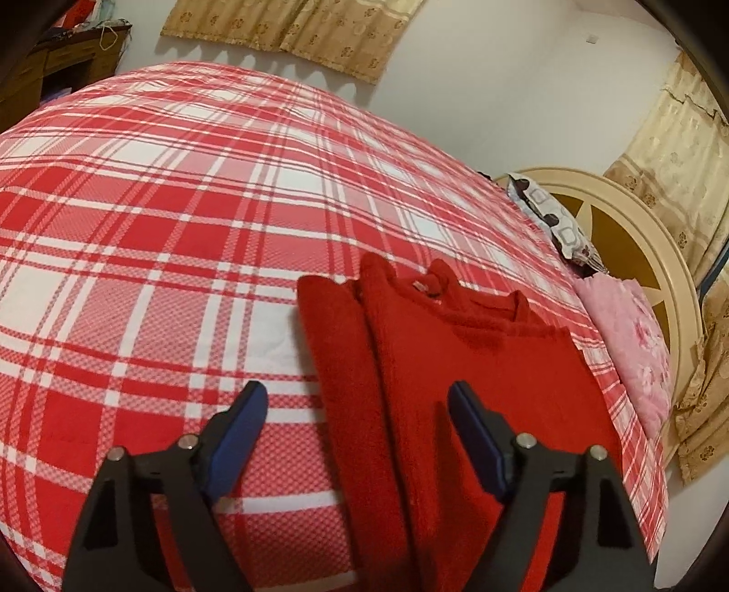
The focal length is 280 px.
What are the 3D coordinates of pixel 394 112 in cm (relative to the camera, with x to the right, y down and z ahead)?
(26.8, -140.6, 160.1)

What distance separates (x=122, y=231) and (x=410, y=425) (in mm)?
200

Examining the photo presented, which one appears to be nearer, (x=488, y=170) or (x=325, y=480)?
(x=325, y=480)

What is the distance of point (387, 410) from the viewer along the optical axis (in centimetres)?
11.2

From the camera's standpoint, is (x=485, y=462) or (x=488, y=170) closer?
(x=485, y=462)

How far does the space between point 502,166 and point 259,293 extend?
2.052 metres

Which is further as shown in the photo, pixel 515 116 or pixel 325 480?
pixel 515 116

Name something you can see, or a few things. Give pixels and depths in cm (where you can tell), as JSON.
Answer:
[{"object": "red-and-white plaid blanket", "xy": [173, 254], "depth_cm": 13.9}, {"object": "pink pillow", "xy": [633, 345]}, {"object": "folded red sweater", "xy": [460, 364], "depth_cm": 16.9}, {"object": "patterned pillow", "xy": [546, 213], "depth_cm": 95.3}, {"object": "headboard", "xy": [638, 237]}]

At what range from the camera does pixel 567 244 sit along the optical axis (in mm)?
848

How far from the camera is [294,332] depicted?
0.497ft

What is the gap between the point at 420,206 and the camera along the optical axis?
0.370 meters

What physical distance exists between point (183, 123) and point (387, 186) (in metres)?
0.289

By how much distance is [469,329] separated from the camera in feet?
0.663

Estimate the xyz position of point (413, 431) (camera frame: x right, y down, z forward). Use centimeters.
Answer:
(2.4, 5.1, 10.8)

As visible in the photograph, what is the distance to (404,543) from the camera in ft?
0.258

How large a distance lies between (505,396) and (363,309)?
5.23 inches

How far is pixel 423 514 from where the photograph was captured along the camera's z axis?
0.279 feet

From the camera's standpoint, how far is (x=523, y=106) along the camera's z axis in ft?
4.514
